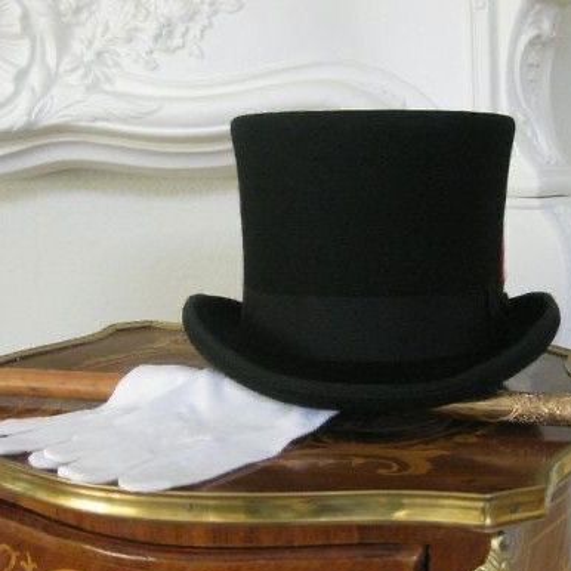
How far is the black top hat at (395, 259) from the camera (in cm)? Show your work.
Edges: (182, 306), (558, 306)
Real size ≈ 24.1 cm
Size in pixels = 558 - 182 = 376 px
Focal length ≈ 1500 px
Depth = focal length · real size / size in pixels = 1500 · 24.1 / 376 = 96.1 cm
